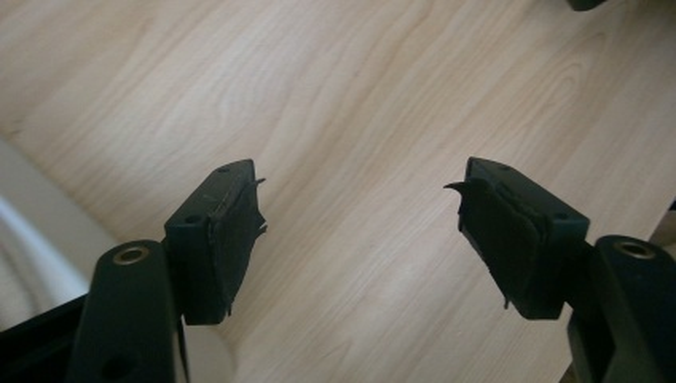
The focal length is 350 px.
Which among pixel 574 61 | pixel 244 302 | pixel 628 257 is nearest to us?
pixel 628 257

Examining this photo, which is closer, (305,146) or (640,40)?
(305,146)

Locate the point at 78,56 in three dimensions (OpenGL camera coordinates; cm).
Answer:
(-16.0, 8.3, -21.2)

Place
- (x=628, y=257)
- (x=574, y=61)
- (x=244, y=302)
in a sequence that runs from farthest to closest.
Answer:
(x=574, y=61) → (x=244, y=302) → (x=628, y=257)

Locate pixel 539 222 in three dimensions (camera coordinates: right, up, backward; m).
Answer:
(0.044, -0.007, -0.075)

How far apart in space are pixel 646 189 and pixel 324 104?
0.245 meters

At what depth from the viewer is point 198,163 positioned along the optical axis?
0.697 ft

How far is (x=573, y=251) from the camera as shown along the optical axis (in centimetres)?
7.4

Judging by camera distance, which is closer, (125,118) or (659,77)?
(125,118)

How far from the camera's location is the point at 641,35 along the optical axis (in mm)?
273

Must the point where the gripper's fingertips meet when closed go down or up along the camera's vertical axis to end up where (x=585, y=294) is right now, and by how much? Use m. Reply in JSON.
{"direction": "down", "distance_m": 0.026}

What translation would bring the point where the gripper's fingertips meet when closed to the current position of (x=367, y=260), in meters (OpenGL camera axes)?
(0.014, -0.048, -0.111)

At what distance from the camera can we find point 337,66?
0.235 meters

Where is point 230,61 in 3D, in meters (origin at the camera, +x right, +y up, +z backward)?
(-0.070, 0.085, -0.225)

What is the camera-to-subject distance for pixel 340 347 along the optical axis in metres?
0.208

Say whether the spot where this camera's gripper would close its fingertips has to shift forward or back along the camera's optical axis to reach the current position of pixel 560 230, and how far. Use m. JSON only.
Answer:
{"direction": "back", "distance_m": 0.036}

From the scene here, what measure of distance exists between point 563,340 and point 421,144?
0.528ft

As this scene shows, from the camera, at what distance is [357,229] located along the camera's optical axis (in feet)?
0.723

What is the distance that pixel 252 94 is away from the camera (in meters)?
0.224

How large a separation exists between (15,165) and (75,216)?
0.148 feet

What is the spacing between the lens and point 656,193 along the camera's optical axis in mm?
254

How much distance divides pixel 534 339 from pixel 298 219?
174 millimetres

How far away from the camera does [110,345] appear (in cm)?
5.2

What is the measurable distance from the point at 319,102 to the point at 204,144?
7.8cm

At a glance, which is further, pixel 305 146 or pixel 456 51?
pixel 456 51

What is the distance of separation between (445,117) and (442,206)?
0.205ft

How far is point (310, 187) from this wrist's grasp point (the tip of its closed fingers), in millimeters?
115
